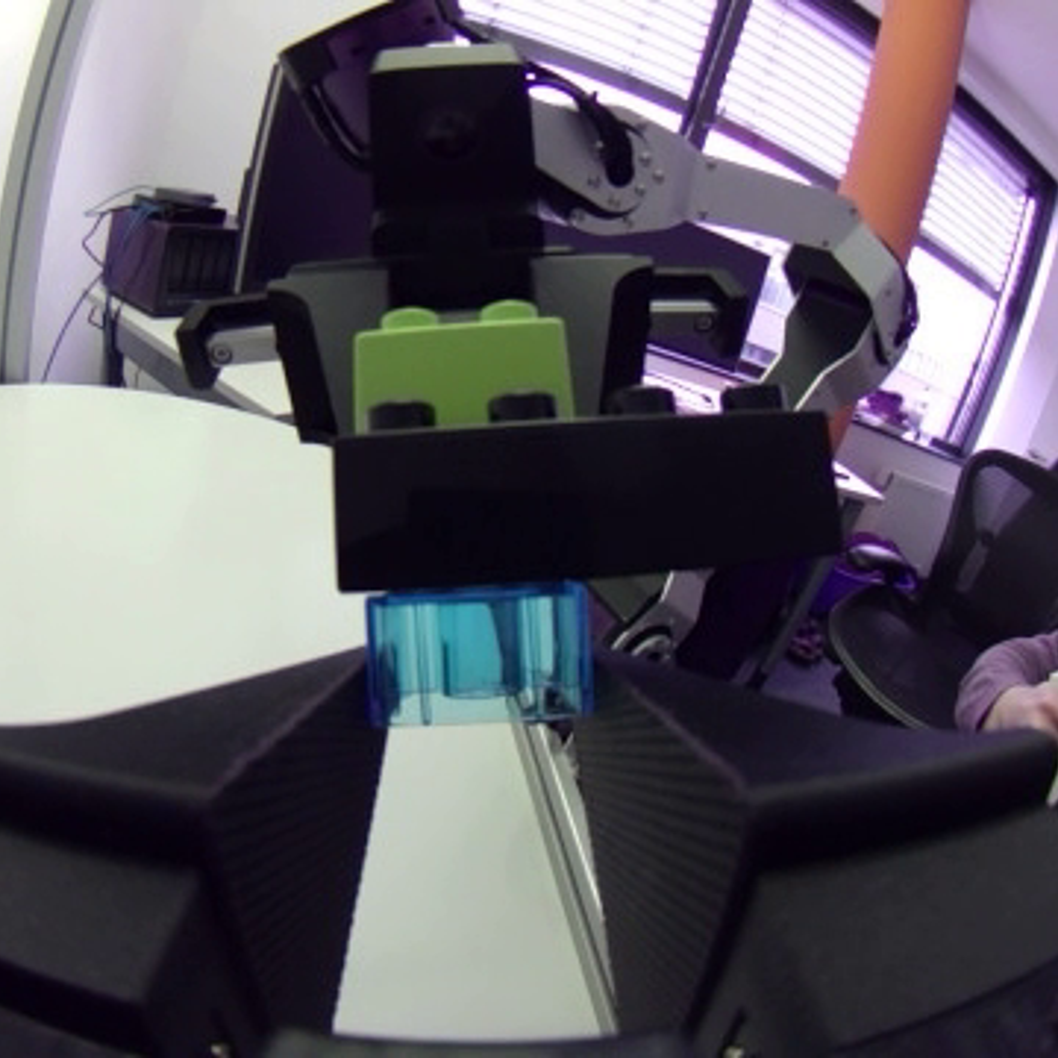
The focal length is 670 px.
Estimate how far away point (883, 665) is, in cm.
116.5
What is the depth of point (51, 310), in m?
1.397
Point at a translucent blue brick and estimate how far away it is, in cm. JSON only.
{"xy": [477, 648], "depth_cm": 9.3}
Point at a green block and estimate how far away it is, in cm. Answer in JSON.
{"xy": [451, 365], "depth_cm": 9.4}
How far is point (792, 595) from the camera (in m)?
1.817
